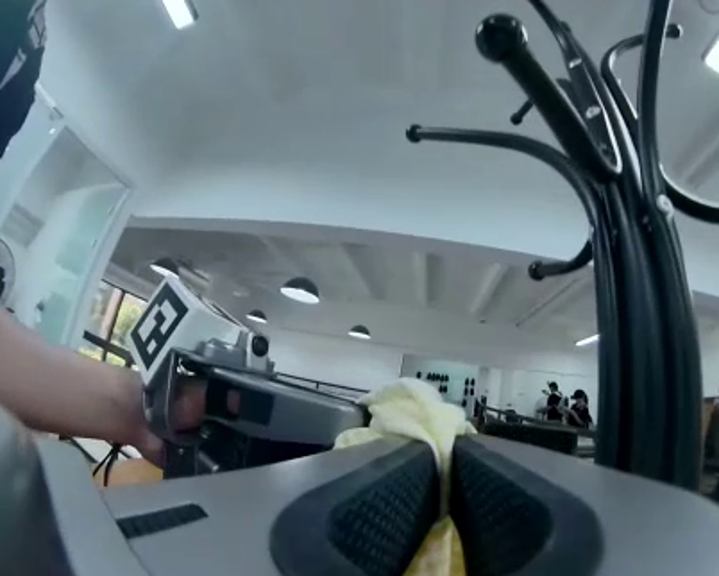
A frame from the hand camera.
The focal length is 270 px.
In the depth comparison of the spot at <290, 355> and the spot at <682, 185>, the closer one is the spot at <682, 185>.
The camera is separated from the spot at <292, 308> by 6.85 m.
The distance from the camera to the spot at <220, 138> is 2.56 m.
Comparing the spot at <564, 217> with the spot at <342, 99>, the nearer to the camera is the spot at <564, 217>.
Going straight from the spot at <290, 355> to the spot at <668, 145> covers 7.65 m.
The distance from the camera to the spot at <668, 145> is 1.22 m.
